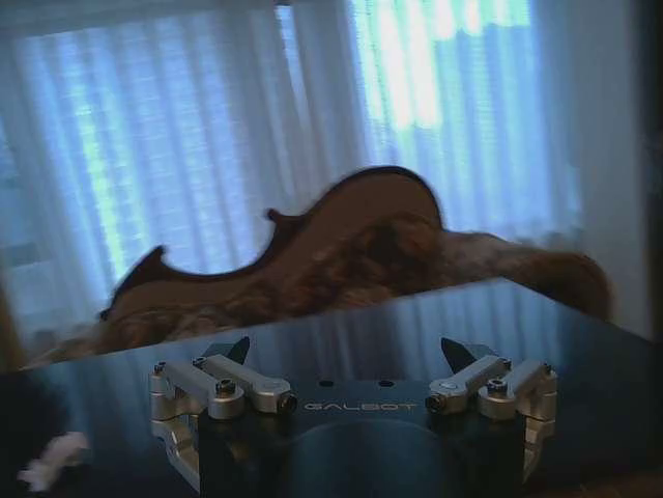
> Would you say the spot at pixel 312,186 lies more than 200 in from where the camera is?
No
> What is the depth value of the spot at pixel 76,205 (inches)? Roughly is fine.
Close to 94 in.
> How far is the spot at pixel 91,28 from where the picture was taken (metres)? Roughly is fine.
Close to 2.27 m.
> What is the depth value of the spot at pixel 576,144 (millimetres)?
About 2032 mm from the camera.
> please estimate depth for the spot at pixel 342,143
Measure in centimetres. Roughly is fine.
248 cm.
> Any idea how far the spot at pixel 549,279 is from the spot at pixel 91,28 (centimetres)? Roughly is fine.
They're about 262 cm apart.
